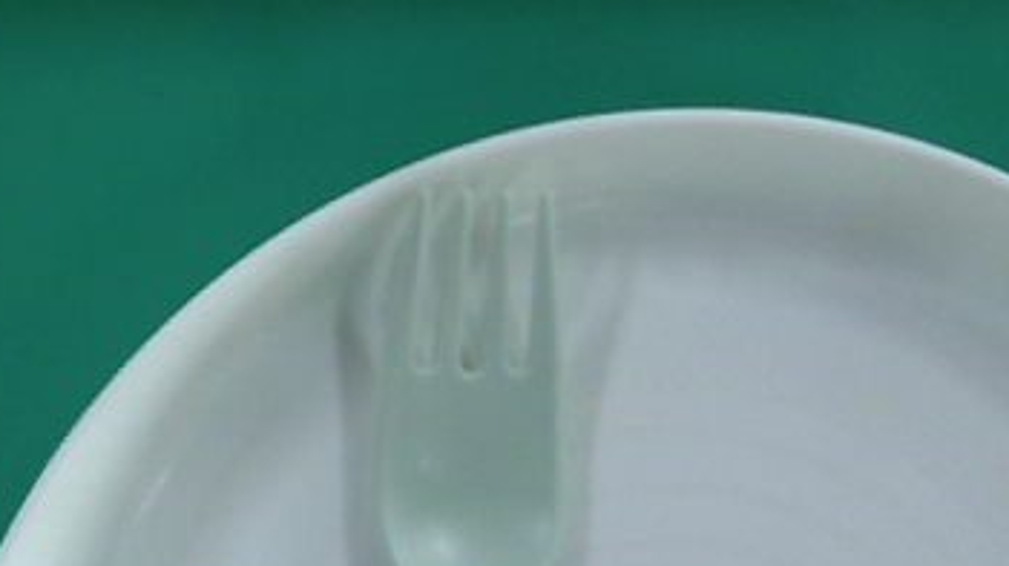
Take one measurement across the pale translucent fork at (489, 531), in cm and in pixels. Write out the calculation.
Real span ≈ 2.4 cm
Edge pixels: (380, 531), (561, 531)
Span in the image = 561 - 380 = 181 px
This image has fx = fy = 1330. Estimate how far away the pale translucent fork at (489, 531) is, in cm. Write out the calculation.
Depth = focal length · real span / span in the image = 1330 · 2.4 / 181 = 17.6 cm
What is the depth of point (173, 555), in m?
0.171
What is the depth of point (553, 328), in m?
0.173
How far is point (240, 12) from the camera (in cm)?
18.3
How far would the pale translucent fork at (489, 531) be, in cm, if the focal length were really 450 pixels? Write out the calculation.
Depth = focal length · real span / span in the image = 450 · 2.4 / 181 = 6.0 cm
